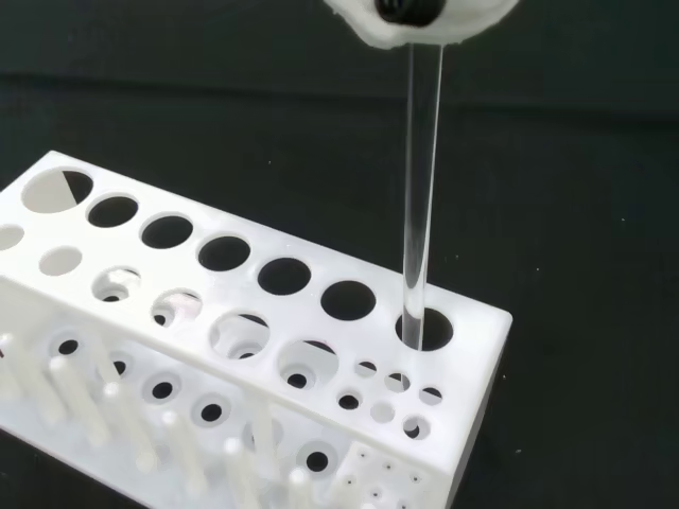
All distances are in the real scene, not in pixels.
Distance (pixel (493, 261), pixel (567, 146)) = 124 millimeters
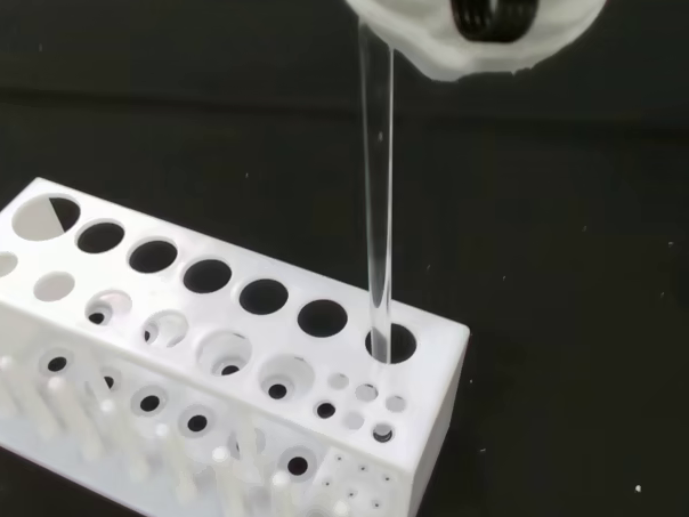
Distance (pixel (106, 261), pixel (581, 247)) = 288 millimeters
